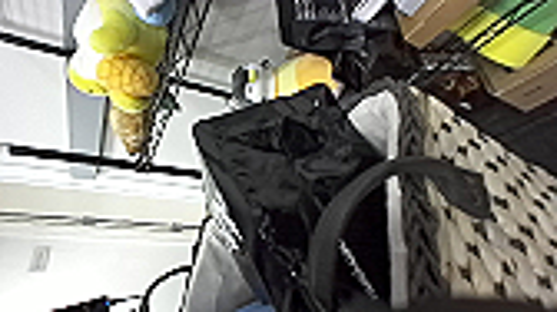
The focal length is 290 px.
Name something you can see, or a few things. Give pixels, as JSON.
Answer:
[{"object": "black liner", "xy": [283, 157]}, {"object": "basket", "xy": [489, 207]}]

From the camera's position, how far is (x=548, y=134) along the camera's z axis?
76.2cm
